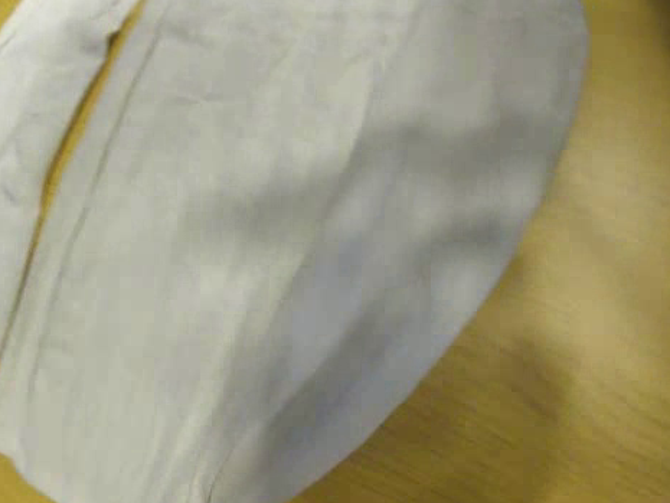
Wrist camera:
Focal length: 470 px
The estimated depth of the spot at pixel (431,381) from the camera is 6.2 in.
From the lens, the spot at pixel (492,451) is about 5.6 in away.
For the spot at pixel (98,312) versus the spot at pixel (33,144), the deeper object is the spot at pixel (33,144).
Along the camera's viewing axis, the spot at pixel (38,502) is 7.8 in out.
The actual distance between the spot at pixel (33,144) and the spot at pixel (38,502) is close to 10.9 in.
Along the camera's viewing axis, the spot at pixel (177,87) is 9.0 in out.
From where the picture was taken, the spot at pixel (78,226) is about 8.9 in away.
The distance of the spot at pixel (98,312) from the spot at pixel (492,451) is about 7.6 in.
